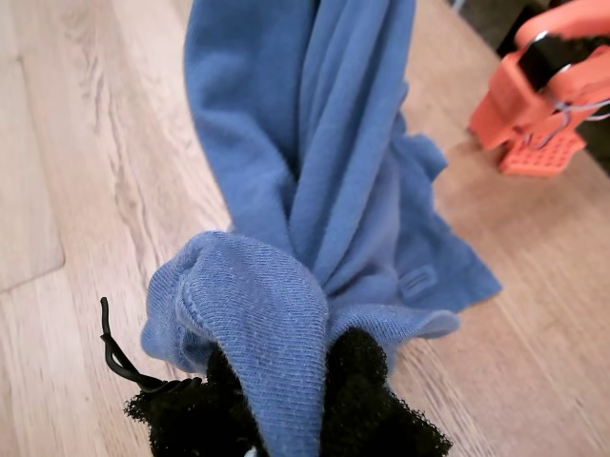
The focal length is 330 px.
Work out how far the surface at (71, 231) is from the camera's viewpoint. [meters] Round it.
about 0.32 meters
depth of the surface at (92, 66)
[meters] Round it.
about 0.38 meters
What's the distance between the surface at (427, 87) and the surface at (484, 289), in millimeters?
about 227 millimeters
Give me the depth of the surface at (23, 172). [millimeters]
about 343 millimeters
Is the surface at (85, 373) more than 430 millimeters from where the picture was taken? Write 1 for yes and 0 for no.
0
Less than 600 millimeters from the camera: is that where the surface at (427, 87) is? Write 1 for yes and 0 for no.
1
